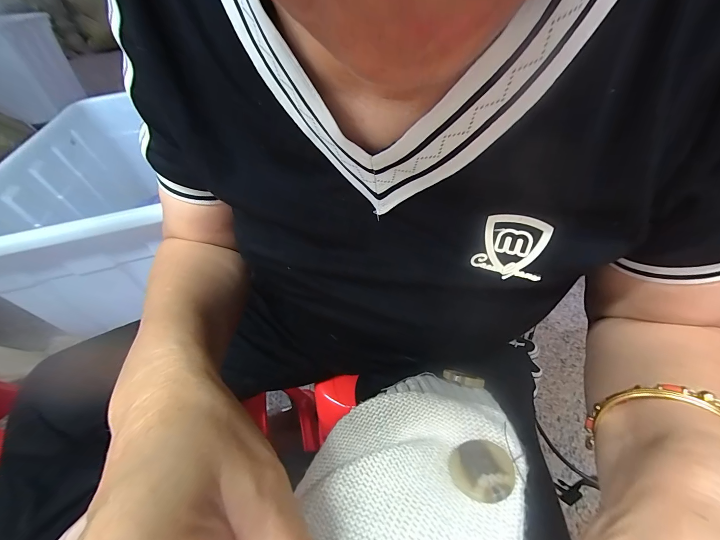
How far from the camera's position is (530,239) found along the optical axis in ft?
0.549

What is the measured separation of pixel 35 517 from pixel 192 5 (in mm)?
475

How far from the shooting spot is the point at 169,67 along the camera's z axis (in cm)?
17.2

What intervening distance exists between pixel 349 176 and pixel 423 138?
57 mm

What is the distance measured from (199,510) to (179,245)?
8.81 inches

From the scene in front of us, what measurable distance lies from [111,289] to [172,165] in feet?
2.683

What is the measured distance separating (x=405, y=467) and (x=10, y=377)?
1459mm

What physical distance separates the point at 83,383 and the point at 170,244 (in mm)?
233

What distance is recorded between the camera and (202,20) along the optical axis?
16.0 cm

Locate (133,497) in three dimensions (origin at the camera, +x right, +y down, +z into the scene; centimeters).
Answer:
(-6.9, 6.9, 9.2)

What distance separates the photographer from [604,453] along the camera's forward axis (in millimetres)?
158

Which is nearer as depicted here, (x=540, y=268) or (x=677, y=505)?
(x=677, y=505)

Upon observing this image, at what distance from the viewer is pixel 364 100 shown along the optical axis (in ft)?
0.524

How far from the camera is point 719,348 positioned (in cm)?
19.6

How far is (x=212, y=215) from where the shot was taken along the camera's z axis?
0.855 feet

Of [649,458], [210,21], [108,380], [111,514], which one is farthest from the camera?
[108,380]

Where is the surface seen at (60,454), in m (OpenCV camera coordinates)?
(-0.322, 0.198, 0.326)

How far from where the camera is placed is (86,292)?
2.678 feet

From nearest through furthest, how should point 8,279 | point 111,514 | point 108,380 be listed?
1. point 111,514
2. point 108,380
3. point 8,279

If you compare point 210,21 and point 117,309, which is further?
point 117,309

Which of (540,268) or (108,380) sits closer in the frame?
(540,268)

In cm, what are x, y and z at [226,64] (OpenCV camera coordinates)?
(-7.4, -11.4, 16.7)

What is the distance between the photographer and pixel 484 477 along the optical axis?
0.431ft
